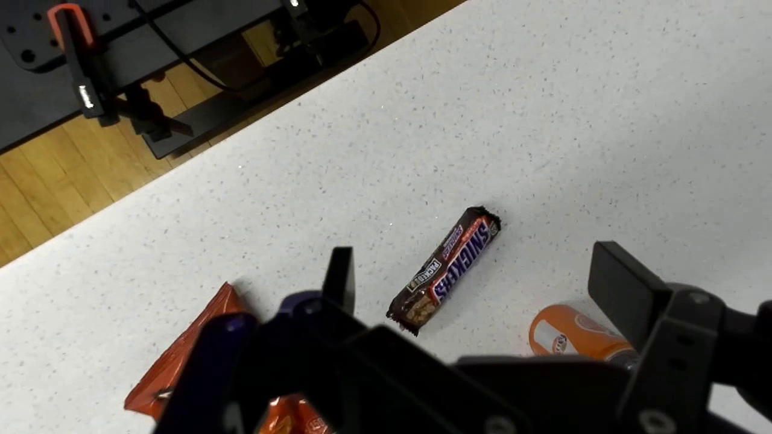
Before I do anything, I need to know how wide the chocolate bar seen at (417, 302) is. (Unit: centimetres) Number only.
3.1

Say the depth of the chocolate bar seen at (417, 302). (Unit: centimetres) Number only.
37.2

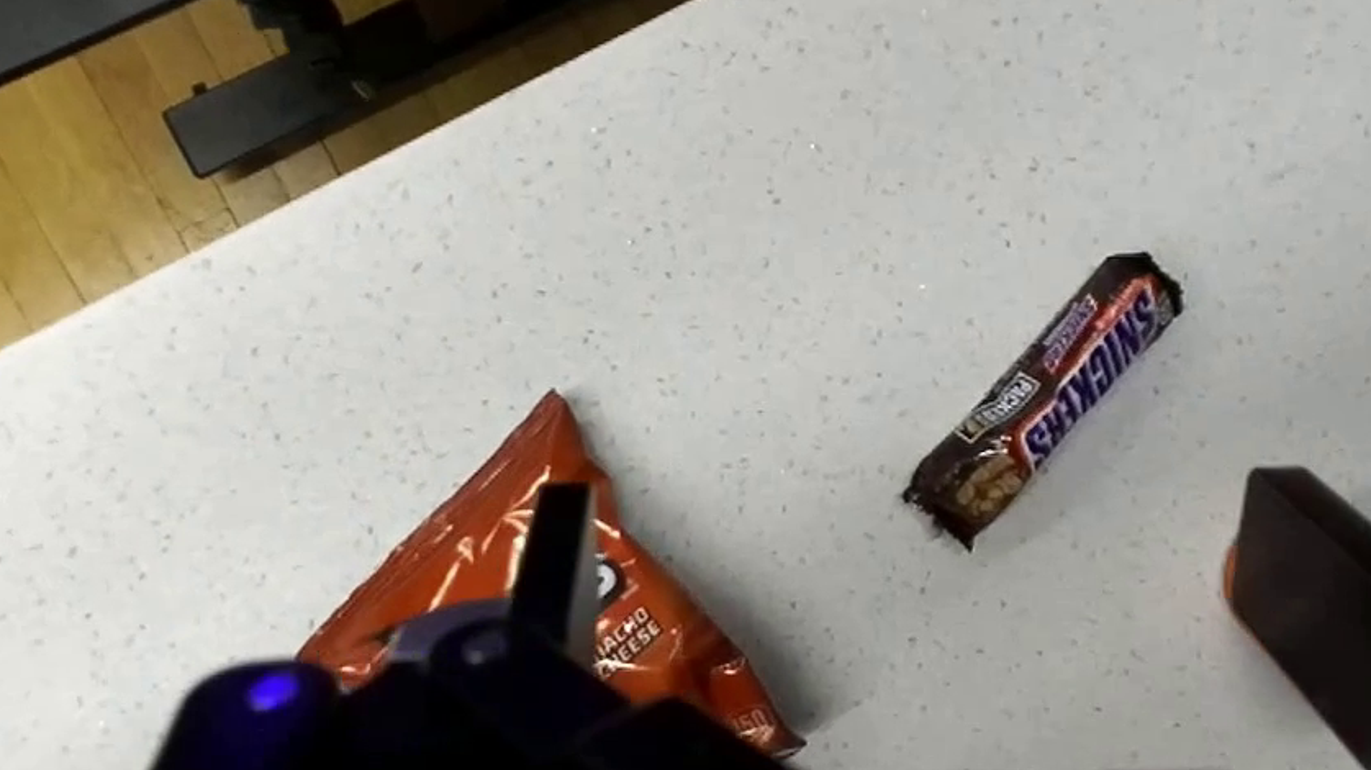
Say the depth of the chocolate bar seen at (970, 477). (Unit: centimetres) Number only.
43.8

